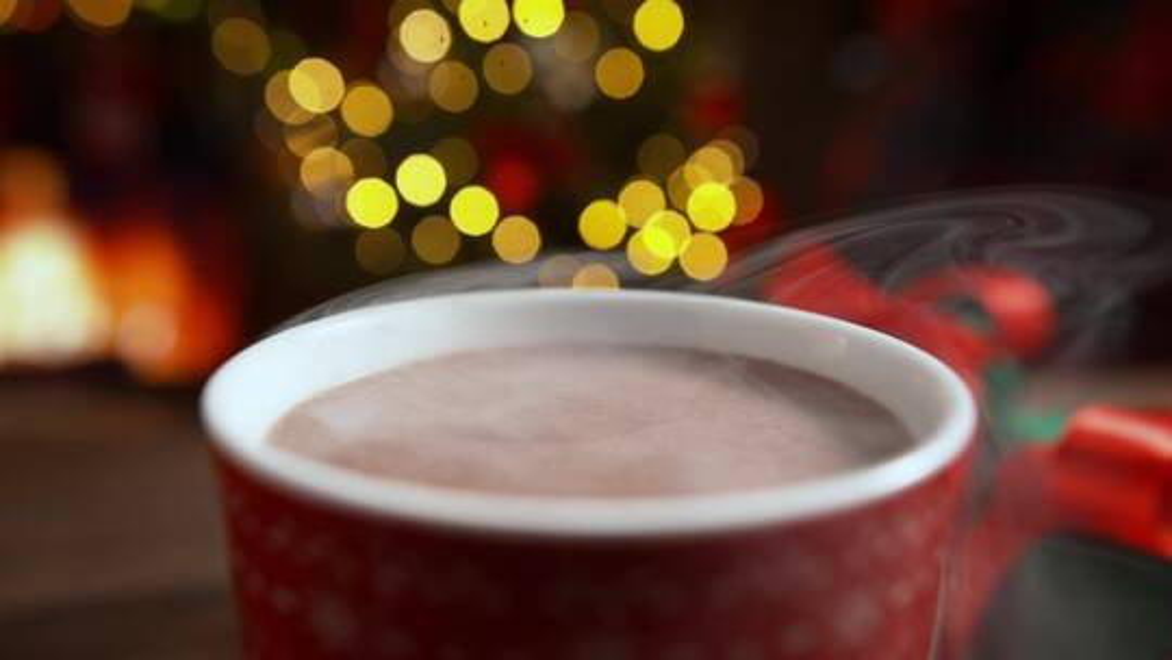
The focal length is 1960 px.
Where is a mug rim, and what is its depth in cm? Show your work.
Location: (558, 504)
Endpoints: (213, 439), (969, 439)
Size in pixels = 969 - 213 = 756 px
True size ≈ 8.8 cm
Depth = focal length · true size / size in pixels = 1960 · 8.8 / 756 = 22.8 cm
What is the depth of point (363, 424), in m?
0.28
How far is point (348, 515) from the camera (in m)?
0.23
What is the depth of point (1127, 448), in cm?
31.0
